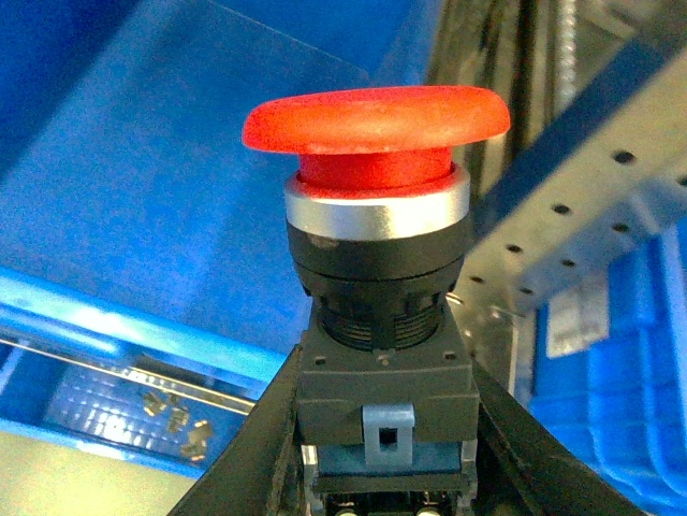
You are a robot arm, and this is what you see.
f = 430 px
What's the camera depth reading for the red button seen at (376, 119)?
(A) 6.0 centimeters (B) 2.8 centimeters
A
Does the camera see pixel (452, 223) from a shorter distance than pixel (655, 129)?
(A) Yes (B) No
A
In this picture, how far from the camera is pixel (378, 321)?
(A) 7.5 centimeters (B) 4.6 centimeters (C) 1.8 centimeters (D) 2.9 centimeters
A
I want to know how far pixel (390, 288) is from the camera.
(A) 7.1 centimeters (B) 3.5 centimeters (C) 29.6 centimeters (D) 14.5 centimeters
A
